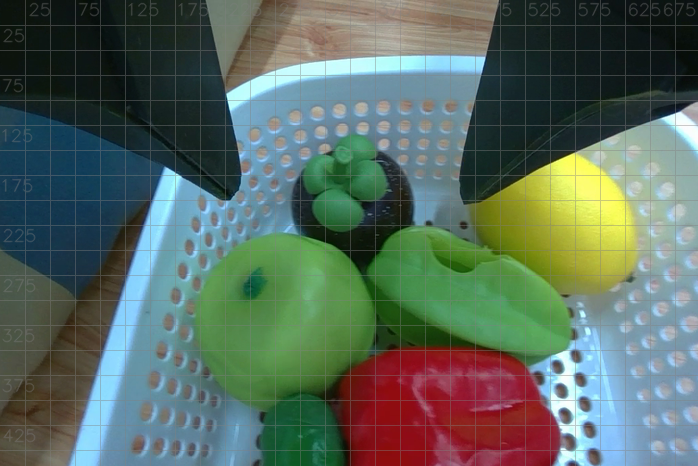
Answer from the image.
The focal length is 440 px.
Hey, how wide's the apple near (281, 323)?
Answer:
Probably around 0.074 m.
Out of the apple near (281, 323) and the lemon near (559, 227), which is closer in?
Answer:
That would be the apple.
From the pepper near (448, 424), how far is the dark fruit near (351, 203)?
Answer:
Around 0.104 m.
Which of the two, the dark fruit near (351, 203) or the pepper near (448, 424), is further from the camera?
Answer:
The dark fruit.
